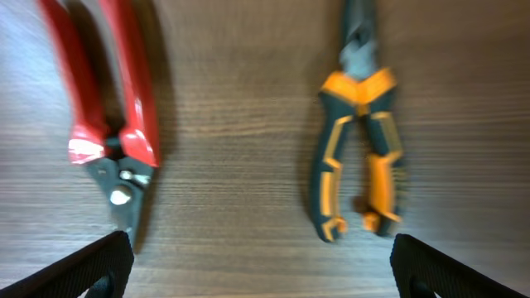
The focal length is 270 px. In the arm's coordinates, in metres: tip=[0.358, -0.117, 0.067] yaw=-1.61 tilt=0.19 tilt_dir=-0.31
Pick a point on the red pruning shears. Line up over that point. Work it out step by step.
Red pruning shears: at (142, 108)
Going straight down, the gripper lands at: (256, 172)
Gap right in the image ≈ -0.064 m
Gap up in the image ≈ 0.042 m
Image right, in the arm's axes = (cos(yaw), sin(yaw)) = (cos(-1.61), sin(-1.61)) = (-0.039, -0.999)
Image up, in the arm's axes = (-sin(yaw), cos(yaw)) = (0.999, -0.039)
Move = gap right * image right + gap up * image up = -0.064 * (-0.039, -0.999) + 0.042 * (0.999, -0.039) = (0.044, 0.062) m
New position = tip + move = (0.358, -0.117) + (0.044, 0.062) = (0.402, -0.055) m
Distance to move = sqrt(0.044^2 + 0.062^2) = 0.076 m
Lined up to begin with (within 0.02 m)? 0.076 >= 0.02, so no
